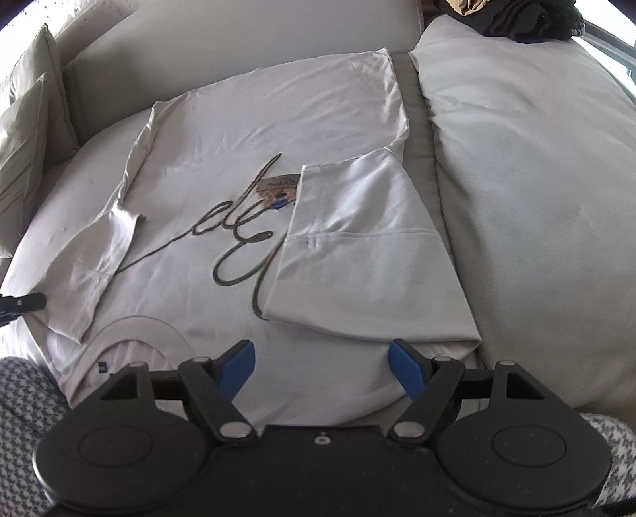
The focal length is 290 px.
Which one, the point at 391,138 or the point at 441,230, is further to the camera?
the point at 391,138

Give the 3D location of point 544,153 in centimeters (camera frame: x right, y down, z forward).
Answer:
(18.1, -9.8, 17.7)

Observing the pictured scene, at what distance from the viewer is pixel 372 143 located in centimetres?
27.6

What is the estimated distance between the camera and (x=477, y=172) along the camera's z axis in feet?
0.723

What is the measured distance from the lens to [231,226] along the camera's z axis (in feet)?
0.785

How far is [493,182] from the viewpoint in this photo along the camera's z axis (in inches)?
8.08

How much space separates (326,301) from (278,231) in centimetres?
7.6

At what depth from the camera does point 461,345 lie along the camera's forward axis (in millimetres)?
160

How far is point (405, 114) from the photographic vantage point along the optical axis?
294mm

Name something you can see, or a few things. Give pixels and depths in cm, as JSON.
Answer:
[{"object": "sofa backrest", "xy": [223, 43], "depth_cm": 42.3}, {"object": "white T-shirt", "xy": [247, 131], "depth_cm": 33.3}]

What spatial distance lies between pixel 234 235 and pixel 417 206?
0.145m

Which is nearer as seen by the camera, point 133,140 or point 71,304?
point 71,304

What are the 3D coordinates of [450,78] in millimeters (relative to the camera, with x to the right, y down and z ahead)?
(159, -242, 284)

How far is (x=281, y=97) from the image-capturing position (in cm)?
36.1

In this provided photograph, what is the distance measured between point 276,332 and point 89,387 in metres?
0.176

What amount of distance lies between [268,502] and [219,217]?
0.803ft

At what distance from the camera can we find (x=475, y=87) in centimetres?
24.9

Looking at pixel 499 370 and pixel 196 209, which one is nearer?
pixel 499 370
